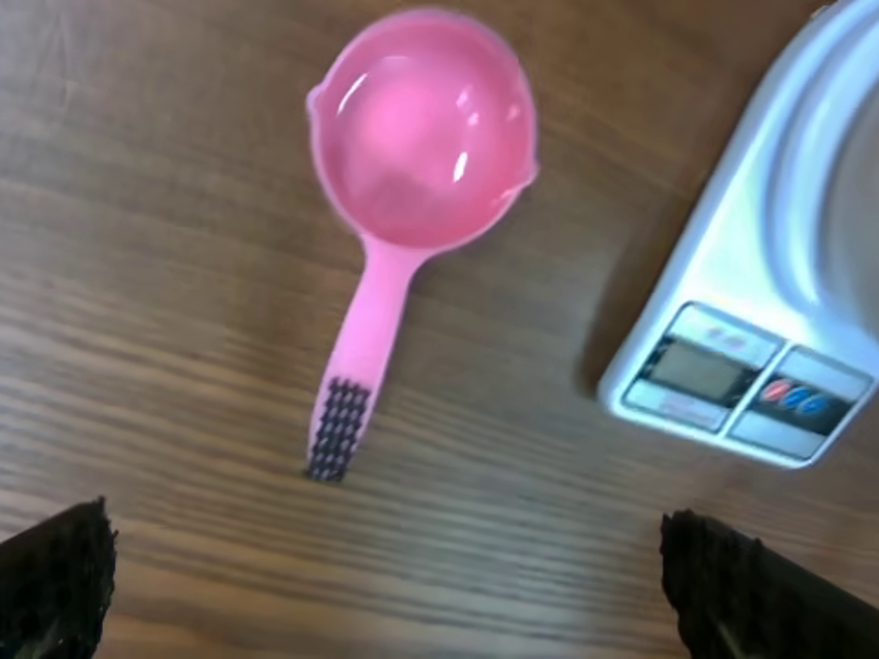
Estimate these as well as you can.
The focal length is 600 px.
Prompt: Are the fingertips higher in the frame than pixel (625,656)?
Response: yes

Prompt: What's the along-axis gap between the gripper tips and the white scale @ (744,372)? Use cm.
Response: 17

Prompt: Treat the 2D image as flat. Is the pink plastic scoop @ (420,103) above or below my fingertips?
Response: above

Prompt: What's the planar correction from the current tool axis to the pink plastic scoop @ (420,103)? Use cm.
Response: 1 to the right / 5 up

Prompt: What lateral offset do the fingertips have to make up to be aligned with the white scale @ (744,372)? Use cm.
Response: 16 to the right

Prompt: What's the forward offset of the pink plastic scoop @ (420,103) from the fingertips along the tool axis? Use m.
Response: 0.15

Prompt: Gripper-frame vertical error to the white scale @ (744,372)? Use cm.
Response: 7 down

